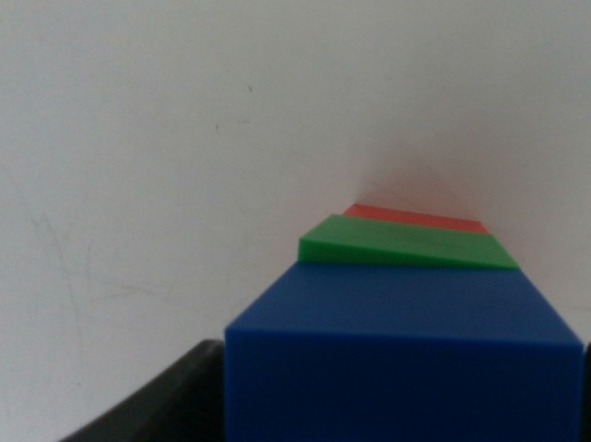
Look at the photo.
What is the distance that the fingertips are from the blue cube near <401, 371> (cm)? 2.6 cm
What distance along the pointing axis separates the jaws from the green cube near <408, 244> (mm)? 53 mm
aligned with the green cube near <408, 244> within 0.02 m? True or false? true
